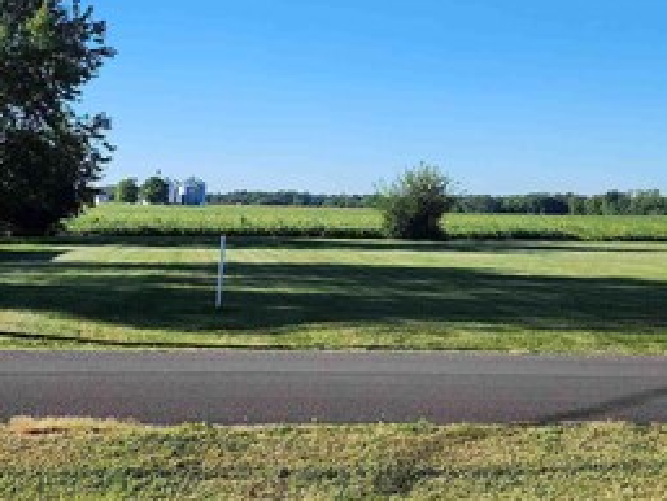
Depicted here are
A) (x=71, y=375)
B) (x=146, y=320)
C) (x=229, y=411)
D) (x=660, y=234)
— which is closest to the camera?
(x=229, y=411)

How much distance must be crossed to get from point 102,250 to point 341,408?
104 ft

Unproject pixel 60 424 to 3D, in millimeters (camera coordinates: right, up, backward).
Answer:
(-1983, -1258, -7573)

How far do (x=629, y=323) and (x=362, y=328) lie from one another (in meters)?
4.84

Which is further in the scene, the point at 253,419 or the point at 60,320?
the point at 60,320

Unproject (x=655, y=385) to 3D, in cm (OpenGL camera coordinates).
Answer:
(318, -133, -1057)

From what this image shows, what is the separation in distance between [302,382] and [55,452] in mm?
3452

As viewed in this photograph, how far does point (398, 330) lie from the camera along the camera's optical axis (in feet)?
49.2

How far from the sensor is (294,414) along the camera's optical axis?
844 centimetres

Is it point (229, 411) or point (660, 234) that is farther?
point (660, 234)

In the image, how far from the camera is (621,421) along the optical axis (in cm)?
849

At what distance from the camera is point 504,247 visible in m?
55.6

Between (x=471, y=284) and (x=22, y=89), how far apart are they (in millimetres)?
30893

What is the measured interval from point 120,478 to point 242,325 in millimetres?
8482

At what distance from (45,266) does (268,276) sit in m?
6.27

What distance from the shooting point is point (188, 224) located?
249ft

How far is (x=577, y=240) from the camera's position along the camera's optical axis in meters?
72.9

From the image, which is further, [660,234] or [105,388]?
[660,234]

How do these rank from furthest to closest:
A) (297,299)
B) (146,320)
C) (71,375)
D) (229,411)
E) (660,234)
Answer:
(660,234) > (297,299) > (146,320) > (71,375) > (229,411)

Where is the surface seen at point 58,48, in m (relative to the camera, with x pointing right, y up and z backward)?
(-13.33, 9.80, -49.53)

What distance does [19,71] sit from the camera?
48624 mm

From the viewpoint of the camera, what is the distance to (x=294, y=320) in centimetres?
1579

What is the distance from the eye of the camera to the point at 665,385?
1060 cm
